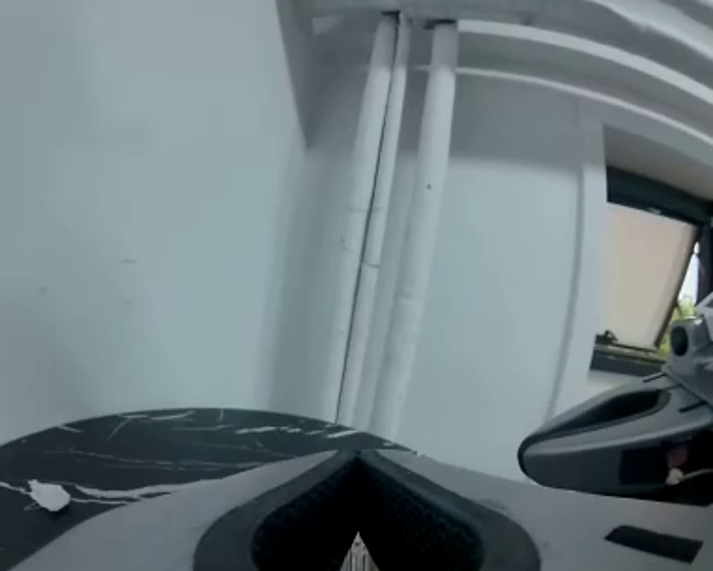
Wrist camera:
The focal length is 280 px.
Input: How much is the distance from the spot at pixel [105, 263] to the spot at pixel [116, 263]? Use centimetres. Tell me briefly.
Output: My estimate is 2.2 cm.
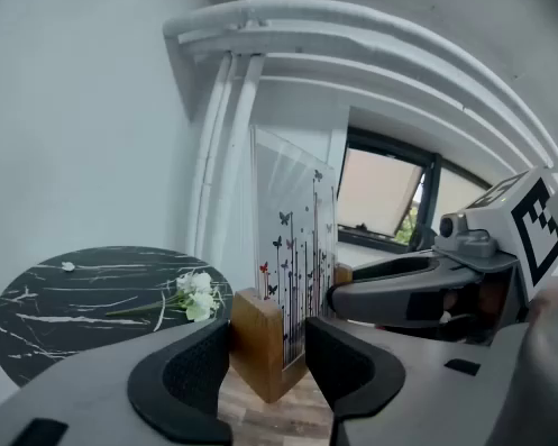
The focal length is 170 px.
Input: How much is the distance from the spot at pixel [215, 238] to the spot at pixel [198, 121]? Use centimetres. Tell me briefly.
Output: My estimate is 86.1 cm.
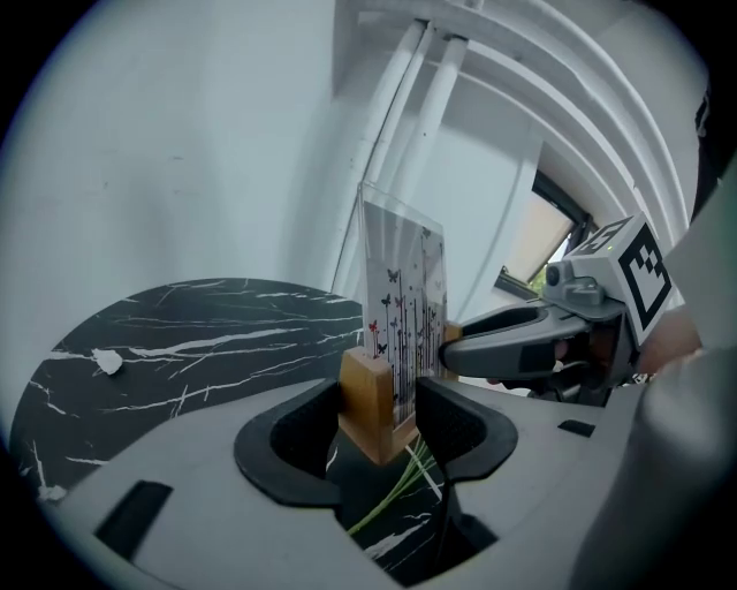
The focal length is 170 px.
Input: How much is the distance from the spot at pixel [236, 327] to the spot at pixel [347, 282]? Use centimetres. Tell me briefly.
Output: My estimate is 47.6 cm.
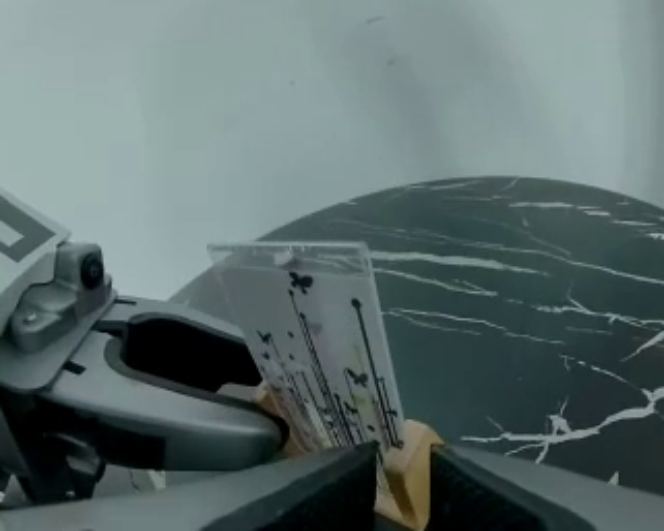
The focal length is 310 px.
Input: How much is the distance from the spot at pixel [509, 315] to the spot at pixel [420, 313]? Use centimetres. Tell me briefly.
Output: My estimate is 7.6 cm.
